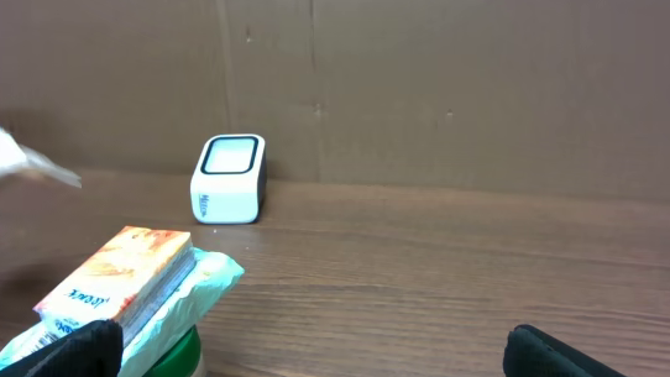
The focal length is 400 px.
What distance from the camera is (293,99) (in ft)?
2.014

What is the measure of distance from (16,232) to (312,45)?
0.483m

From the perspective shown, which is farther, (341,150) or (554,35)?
(341,150)

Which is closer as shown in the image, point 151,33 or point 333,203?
point 333,203

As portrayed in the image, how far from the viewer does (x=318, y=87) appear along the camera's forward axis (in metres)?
0.599

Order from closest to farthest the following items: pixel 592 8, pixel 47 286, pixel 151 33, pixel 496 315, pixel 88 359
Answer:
1. pixel 88 359
2. pixel 496 315
3. pixel 47 286
4. pixel 592 8
5. pixel 151 33

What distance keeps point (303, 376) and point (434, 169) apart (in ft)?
1.288

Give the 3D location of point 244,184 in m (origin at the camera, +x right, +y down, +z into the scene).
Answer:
(-0.117, -0.005, 0.510)

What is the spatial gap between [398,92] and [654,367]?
1.346ft

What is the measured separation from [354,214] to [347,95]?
0.581 ft

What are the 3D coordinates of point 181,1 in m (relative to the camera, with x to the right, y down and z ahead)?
(-0.230, -0.278, 0.589)

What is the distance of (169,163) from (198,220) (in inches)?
8.76

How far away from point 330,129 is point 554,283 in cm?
36.3

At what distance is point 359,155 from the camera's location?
628mm

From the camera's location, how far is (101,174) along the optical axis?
0.714 metres

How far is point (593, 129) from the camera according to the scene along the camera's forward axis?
544mm

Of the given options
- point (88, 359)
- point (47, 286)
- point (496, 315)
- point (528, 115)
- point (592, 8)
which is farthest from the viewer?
point (528, 115)

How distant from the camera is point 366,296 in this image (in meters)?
0.393

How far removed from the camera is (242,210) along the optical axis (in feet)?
1.699

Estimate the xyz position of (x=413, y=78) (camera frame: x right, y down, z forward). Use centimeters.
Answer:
(10.8, -15.2, 56.5)

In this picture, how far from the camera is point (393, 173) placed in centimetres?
62.8

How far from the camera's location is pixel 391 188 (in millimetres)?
629
